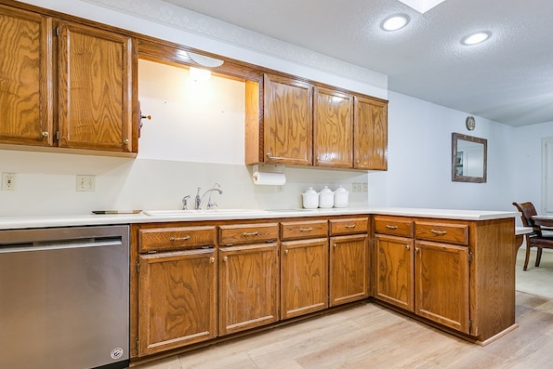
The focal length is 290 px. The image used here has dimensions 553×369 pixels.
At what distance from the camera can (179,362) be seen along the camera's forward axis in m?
1.86

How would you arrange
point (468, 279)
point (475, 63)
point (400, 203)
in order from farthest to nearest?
point (400, 203), point (475, 63), point (468, 279)

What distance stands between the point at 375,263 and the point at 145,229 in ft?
6.74

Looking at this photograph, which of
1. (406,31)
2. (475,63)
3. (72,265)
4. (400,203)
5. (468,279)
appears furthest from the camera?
(400,203)

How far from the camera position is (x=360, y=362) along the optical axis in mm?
1829

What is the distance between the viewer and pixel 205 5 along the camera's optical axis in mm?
2246

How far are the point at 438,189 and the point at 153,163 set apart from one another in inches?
157

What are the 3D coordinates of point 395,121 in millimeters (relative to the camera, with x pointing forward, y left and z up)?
(3947, -1618, 857)

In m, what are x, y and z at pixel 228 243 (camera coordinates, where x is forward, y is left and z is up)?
(2.06, 0.34, -0.42)

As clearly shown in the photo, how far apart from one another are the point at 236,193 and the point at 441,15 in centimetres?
219

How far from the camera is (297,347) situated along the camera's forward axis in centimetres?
202

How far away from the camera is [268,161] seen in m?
2.56

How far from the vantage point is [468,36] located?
8.33ft

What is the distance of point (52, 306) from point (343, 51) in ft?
9.93

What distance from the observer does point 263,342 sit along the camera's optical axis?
209 centimetres

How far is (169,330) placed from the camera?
1.85m

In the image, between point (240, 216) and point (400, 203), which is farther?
point (400, 203)

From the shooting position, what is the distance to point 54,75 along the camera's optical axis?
1797mm

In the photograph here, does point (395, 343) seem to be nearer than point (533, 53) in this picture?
Yes

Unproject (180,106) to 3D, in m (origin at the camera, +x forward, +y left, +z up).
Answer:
(2.49, 0.80, 0.66)

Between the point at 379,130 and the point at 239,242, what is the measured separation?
2088 mm

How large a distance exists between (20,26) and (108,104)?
576 mm

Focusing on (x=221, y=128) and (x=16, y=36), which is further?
(x=221, y=128)
